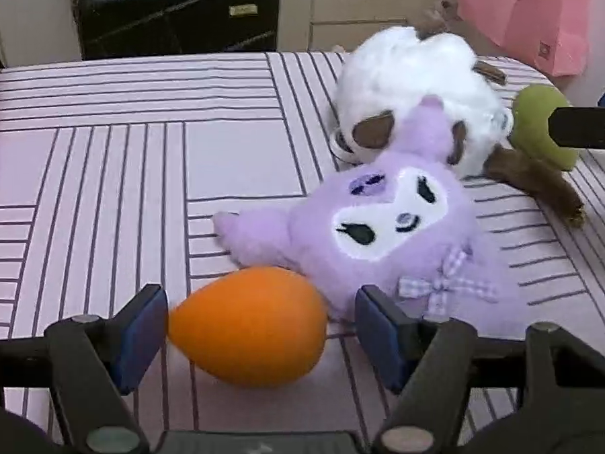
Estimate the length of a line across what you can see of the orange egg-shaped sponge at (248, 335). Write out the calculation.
Actual size ≈ 3.7 cm
Opposite edges: (248, 268), (248, 386)
Size in pixels = 386 − 268 = 118 px
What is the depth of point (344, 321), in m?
0.18
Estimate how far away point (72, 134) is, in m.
0.26
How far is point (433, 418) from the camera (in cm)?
6.4
